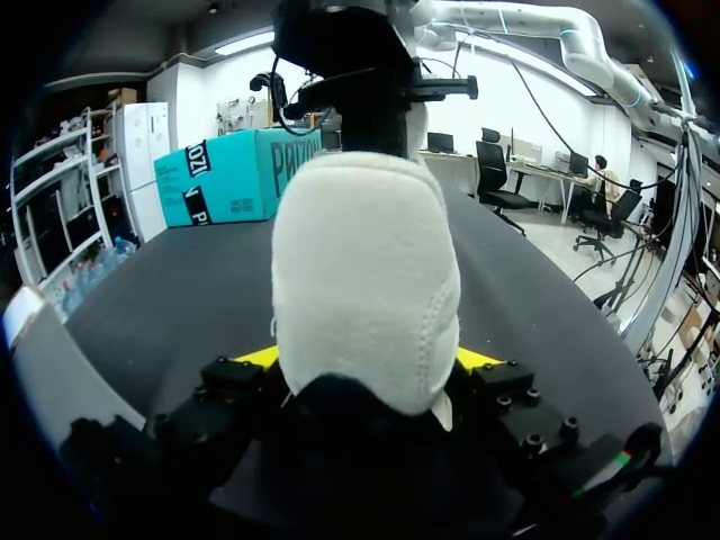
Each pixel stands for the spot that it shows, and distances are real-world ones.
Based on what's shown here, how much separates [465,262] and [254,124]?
340.7cm

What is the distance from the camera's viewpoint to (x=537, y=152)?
2.614 meters

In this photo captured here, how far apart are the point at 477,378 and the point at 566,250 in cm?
282.3

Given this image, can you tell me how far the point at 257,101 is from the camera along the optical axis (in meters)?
2.408

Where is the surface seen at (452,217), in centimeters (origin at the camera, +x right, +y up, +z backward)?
(14.9, 7.9, -37.9)

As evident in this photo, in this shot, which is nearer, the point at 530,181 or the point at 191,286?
the point at 191,286

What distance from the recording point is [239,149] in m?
0.307

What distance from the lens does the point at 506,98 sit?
7.640 feet

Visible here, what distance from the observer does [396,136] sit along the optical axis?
0.140 m

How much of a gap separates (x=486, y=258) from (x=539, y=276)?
71mm

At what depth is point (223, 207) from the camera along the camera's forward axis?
0.360 meters

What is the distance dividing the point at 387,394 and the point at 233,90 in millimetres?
3962

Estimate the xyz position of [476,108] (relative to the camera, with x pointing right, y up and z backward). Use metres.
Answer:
(1.520, 2.134, -2.468)

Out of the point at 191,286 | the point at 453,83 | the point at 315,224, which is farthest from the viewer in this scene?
the point at 191,286

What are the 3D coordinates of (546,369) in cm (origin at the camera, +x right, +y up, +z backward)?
(12.8, -7.5, -11.9)

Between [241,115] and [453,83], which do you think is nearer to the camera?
[453,83]

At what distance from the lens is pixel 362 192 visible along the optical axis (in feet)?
0.184

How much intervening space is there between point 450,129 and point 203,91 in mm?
3738

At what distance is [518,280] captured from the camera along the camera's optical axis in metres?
0.214

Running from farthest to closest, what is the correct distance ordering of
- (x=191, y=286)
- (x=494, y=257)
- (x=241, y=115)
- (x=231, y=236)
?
(x=241, y=115) > (x=231, y=236) > (x=494, y=257) > (x=191, y=286)

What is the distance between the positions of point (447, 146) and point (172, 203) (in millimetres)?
3034

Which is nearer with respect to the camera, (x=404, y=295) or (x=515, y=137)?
(x=404, y=295)

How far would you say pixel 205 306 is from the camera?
18.2 cm
